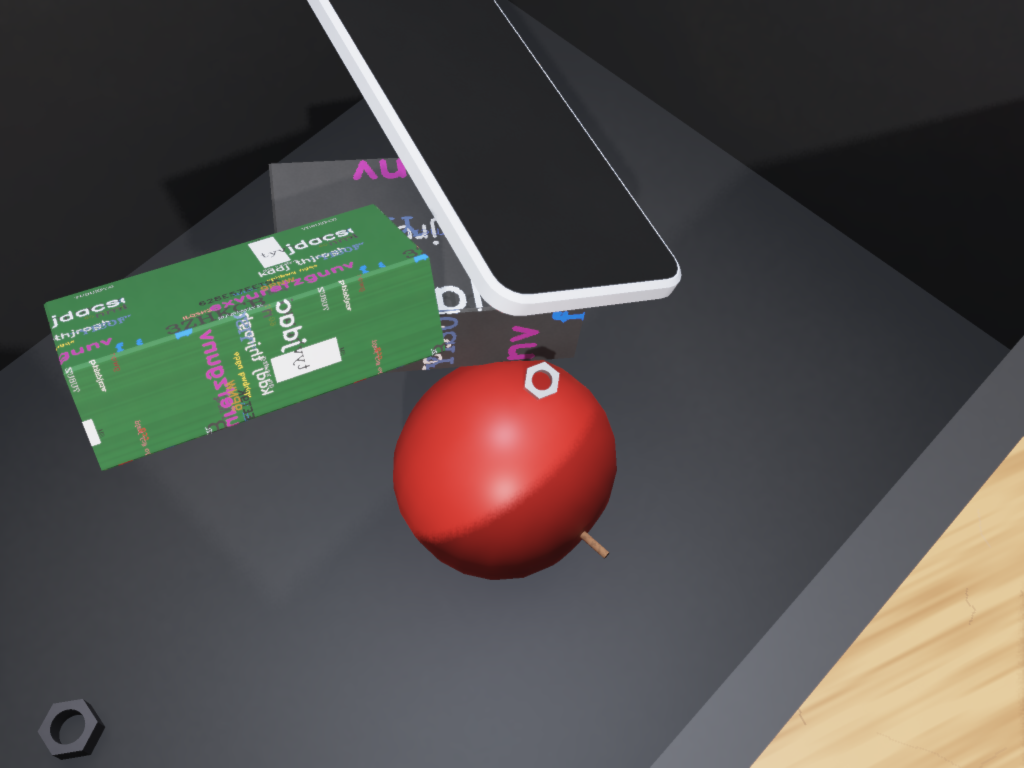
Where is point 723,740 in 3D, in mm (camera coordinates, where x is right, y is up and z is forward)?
(38, -64, 206)

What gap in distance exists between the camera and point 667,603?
390mm

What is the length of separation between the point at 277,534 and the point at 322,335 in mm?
136

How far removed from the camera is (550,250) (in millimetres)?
334

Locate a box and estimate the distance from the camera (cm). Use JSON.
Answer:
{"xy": [244, 332], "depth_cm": 27.7}

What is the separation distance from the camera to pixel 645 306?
44.6 centimetres

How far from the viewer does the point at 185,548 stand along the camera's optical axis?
0.40m

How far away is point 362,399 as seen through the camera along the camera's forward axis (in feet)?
1.40

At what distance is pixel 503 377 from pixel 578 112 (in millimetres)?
183

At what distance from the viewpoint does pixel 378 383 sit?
0.43 metres

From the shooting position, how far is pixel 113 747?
1.205ft

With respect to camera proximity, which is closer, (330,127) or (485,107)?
(485,107)

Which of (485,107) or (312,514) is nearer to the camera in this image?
(485,107)

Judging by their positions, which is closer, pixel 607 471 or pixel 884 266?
pixel 607 471

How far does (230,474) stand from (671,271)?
0.573 ft

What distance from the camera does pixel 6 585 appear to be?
39.2 cm

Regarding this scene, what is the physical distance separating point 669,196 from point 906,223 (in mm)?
94

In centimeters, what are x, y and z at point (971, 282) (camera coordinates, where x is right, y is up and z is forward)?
(17.1, 3.8, 42.8)
